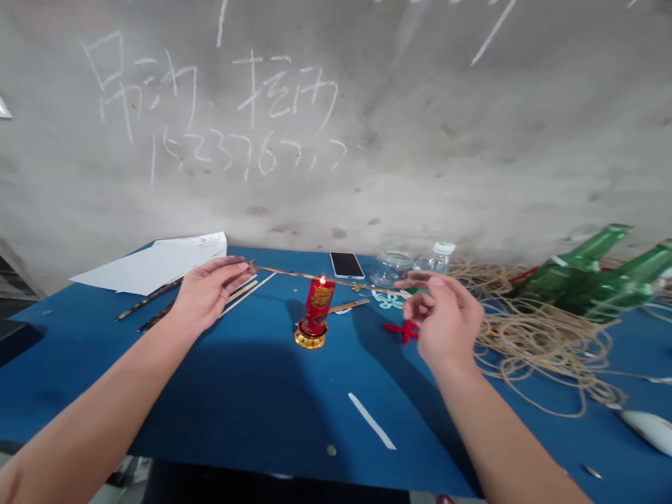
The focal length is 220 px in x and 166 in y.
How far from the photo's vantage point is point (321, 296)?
0.303m

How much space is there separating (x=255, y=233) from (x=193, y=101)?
46.7 cm

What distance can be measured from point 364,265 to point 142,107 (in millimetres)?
794

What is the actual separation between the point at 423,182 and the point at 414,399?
62.7cm

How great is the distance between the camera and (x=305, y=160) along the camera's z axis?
584 millimetres

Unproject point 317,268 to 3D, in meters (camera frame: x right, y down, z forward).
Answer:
(-0.054, 0.064, 0.630)

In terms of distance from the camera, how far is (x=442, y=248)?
480 mm

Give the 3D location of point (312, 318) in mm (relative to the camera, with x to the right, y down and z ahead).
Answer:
(-36, 133, 331)

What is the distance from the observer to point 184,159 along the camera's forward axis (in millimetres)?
533

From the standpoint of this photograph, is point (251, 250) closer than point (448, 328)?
No

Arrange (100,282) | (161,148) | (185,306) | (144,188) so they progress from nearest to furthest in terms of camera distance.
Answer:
1. (185,306)
2. (100,282)
3. (161,148)
4. (144,188)

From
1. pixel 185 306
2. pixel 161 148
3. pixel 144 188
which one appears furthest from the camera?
pixel 144 188

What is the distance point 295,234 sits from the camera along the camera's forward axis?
2.391 feet

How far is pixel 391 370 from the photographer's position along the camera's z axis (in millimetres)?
365

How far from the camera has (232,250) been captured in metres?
0.694

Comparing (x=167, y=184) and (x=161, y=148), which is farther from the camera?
(x=167, y=184)

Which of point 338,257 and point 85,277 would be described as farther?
point 338,257

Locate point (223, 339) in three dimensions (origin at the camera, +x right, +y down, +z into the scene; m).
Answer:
(-0.189, 0.198, 0.339)

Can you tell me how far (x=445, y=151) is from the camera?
61.0 centimetres

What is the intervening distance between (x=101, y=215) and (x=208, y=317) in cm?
75.9

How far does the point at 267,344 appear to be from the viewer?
353 millimetres

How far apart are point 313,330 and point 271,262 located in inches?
13.99

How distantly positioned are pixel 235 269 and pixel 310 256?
0.435m
